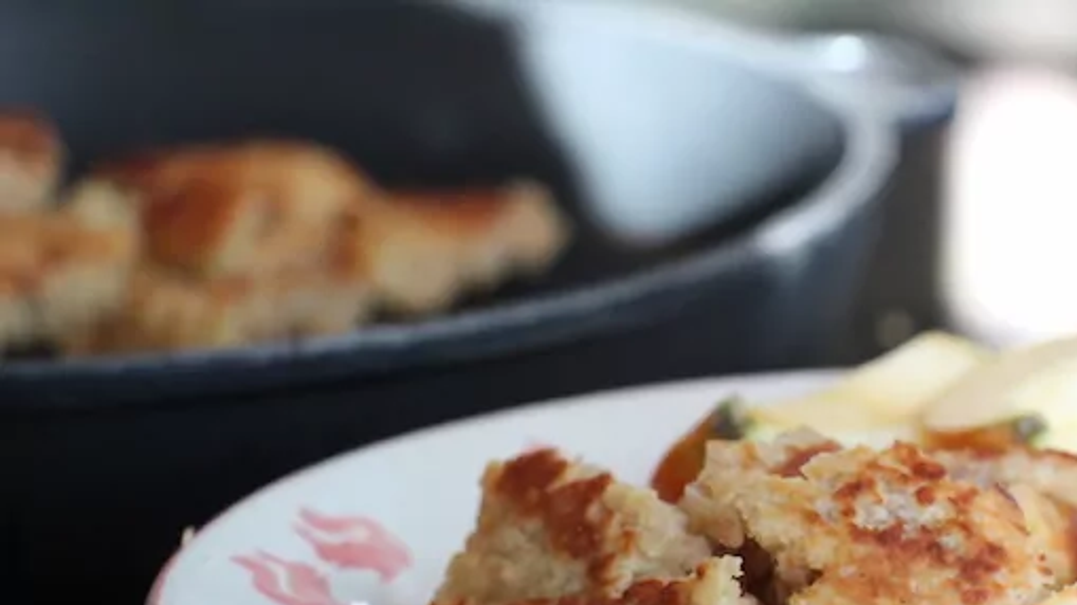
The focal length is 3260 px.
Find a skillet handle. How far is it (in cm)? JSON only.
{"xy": [881, 75], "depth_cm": 83.7}
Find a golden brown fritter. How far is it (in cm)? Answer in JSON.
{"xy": [927, 595], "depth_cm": 45.3}
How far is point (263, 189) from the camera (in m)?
0.765
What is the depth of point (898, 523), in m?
0.463
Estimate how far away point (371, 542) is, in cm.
52.3
